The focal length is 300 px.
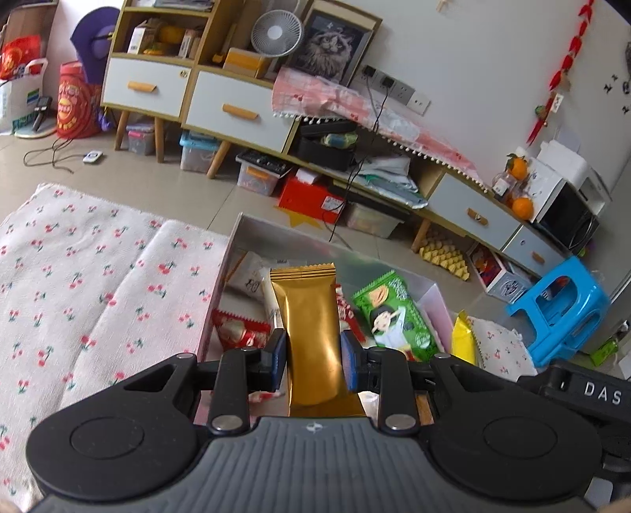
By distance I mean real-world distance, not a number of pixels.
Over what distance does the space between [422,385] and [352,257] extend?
0.230 metres

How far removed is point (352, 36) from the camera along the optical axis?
83.3cm

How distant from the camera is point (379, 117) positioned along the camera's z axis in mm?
859

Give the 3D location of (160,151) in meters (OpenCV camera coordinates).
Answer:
(-0.571, -0.436, 0.933)

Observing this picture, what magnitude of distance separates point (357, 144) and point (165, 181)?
706 millimetres

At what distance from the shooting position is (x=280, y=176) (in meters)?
0.956

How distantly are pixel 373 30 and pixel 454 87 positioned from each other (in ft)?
1.352

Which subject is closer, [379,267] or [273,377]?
[273,377]

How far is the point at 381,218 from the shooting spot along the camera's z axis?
109.0 cm

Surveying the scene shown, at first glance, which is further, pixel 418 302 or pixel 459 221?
pixel 459 221

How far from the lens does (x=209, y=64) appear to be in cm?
76.6

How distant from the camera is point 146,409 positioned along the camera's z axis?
0.189ft

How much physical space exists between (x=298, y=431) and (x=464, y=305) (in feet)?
3.919

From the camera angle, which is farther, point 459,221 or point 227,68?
point 459,221

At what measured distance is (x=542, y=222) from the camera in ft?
3.196

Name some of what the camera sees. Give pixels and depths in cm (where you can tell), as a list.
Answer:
- white cherry-print cloth (87,284): 19.9 cm
- pink box (215,300): 19.8 cm
- gold snack packet (310,332): 14.8 cm
- red box (312,197): 101.1 cm
- red packet (237,334): 19.8 cm
- blue plastic stool (560,312)

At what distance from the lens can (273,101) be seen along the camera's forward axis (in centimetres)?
79.2

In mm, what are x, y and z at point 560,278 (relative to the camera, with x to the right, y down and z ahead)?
(1314, 56, 1147)
